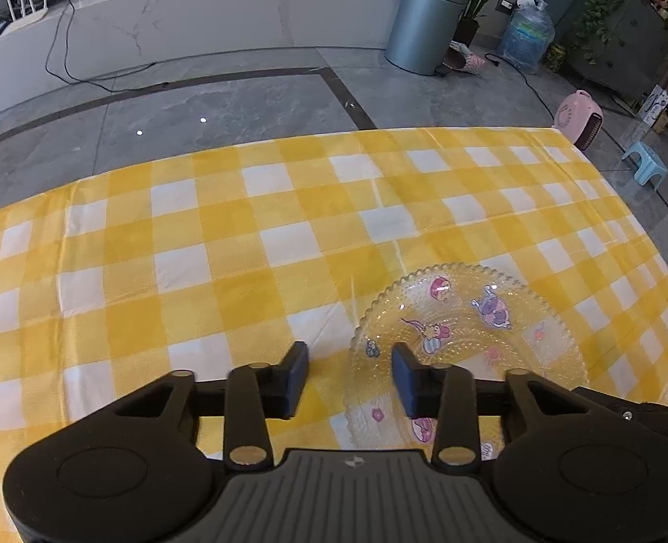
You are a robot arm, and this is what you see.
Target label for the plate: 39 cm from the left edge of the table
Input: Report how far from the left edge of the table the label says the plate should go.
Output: The label says the plate should go 39 cm from the left edge of the table.
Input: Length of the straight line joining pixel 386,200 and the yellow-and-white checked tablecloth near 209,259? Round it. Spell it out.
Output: twelve centimetres
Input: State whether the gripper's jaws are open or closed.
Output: Open
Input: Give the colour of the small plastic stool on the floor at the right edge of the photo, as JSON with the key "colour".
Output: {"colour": "light blue"}
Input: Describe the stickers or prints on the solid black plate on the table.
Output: The plate is clear, not black, with small pink and purple cartoon-like prints.
